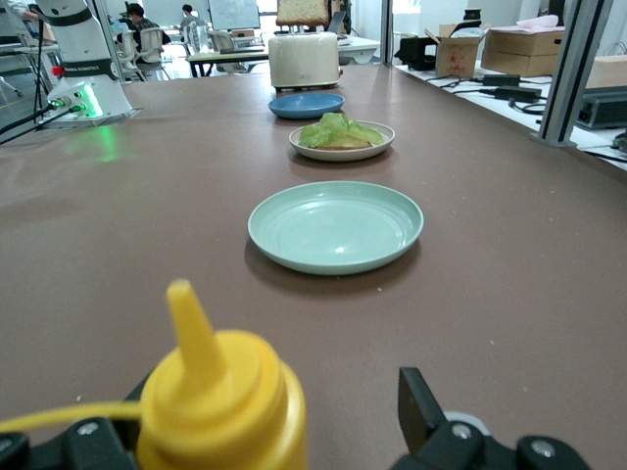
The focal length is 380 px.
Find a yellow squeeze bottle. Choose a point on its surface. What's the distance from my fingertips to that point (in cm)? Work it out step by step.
Where the fingertips would meet: at (291, 374), depth ≈ 16.4 cm
Yellow squeeze bottle: at (222, 403), depth ≈ 11.3 cm
Ahead = object depth − fingertip depth = 11.3 − 16.4 = -5.1 cm
Right of the fingertips ≈ -1.7 cm
Down from the fingertips ≈ -1.0 cm
Total distance = √(ahead² + right² + down²) = √((-5.1)² + (-1.7)² + (-1.0)²) = 5.5 cm
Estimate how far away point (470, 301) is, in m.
0.339
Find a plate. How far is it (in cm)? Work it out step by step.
Pixel: (327, 227)
Edges: (248, 228), (421, 228)
Size in the image = 421 − 248 = 173 px
Real size ≈ 19.0 cm
Distance from the camera = focal length × real size / size in the image = 380 × 19.0 / 173 = 41.7 cm
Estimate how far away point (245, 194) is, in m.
0.565
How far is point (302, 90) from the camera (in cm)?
126.1
